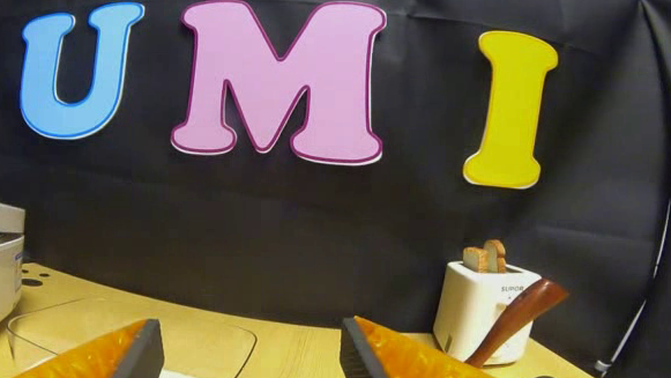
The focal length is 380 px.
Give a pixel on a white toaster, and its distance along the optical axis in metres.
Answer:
(485,294), 0.476 metres

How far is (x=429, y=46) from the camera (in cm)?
60.3

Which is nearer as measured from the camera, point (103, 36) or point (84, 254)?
point (103, 36)

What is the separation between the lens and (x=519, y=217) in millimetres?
636

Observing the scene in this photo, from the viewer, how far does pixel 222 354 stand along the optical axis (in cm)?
48.9

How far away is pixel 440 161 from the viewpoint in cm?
62.4

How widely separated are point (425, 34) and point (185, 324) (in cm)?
72.0

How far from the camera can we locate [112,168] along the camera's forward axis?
59.7cm

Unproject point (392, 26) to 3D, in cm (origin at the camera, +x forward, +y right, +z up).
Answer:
(60.1, 11.5, 32.2)

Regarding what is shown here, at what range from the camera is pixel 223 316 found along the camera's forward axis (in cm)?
65.3

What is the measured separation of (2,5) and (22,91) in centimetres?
30.8

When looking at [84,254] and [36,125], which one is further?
[84,254]

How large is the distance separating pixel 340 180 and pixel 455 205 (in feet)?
0.695

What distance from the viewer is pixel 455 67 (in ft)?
1.984

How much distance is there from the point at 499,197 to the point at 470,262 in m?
0.145

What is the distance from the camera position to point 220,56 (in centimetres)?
58.2

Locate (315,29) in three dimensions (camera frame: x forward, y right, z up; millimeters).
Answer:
(591, -23, 312)
